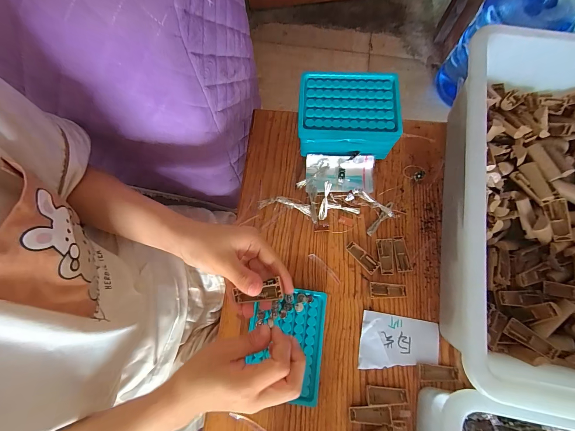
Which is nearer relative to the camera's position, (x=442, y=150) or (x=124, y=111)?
(x=124, y=111)

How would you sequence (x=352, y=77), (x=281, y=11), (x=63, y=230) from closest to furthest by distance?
(x=63, y=230) < (x=352, y=77) < (x=281, y=11)

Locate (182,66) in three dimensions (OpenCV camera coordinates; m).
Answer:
(-0.100, -0.142, 0.253)

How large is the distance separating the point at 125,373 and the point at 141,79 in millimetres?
336

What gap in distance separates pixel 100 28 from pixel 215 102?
0.403ft

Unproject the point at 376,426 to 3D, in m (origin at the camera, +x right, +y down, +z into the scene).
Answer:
(0.108, 0.255, 0.322)

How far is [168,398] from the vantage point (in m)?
0.232

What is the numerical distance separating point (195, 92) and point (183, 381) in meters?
0.281

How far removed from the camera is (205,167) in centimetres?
39.9

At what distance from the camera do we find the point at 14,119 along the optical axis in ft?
0.697

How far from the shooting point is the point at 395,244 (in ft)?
1.232

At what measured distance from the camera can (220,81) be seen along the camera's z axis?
32.3cm

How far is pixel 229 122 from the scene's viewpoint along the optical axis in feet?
1.236

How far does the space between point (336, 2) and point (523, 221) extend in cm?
119.1

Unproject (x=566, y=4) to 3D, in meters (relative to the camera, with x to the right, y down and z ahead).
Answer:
(0.711, -0.537, 0.679)

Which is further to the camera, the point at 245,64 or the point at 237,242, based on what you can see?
the point at 245,64

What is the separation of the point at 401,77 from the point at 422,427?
3.745ft

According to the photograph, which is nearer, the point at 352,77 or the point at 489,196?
the point at 489,196

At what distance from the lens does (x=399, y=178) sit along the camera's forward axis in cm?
40.8

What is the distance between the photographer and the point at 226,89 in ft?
1.135

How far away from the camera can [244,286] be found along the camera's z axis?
0.815ft

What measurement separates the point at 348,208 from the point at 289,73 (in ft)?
3.151

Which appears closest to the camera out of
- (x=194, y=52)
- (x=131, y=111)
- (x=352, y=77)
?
(x=194, y=52)
